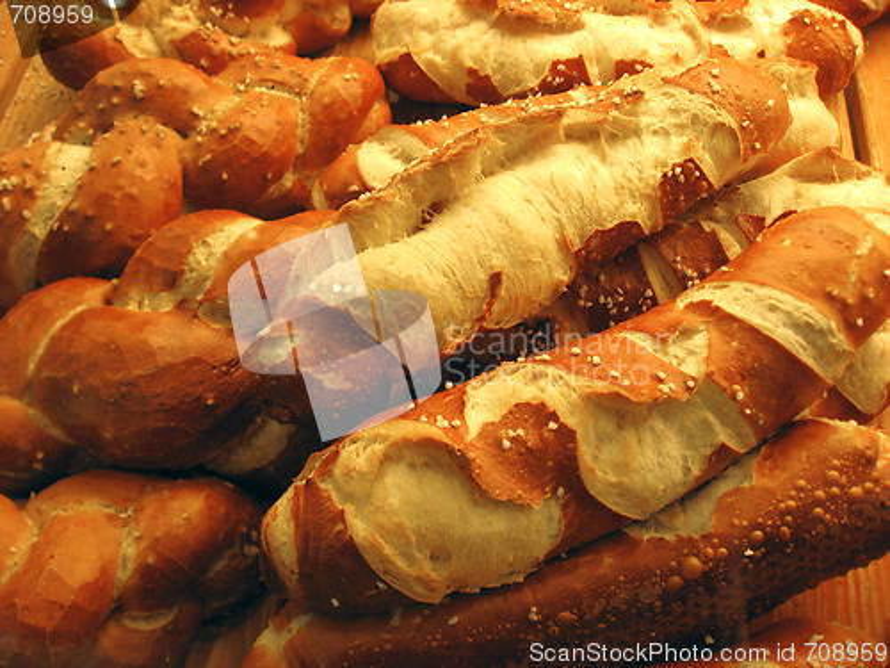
Q: Work out whether pixel (570, 6) or pixel (347, 414) is the more distant one. Return JSON.
A: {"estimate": "pixel (570, 6)"}
Q: Tell me the distance between the camera and the bread loaf at (554, 195). Report lengths in mm. Return JSON.
A: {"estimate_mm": 372}
Q: Which one is deeper in the image, pixel (223, 114) or pixel (582, 200)? Return JSON.
A: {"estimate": "pixel (223, 114)"}
Q: What's the spatial distance between pixel (223, 114) and the bread loaf at (554, 195) in mm? Return JSON.
A: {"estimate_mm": 139}
Q: Now find how far pixel (347, 414) is from pixel (570, 6). Report lengths in mm. Return JSON.
A: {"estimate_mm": 200}
